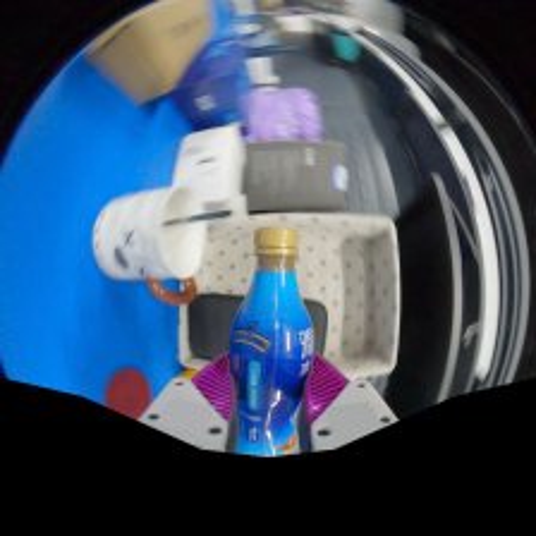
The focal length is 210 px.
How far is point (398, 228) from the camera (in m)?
0.444
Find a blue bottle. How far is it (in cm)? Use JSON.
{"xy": [271, 338], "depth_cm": 10.0}
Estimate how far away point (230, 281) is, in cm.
38.8
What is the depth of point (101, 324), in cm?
15.1
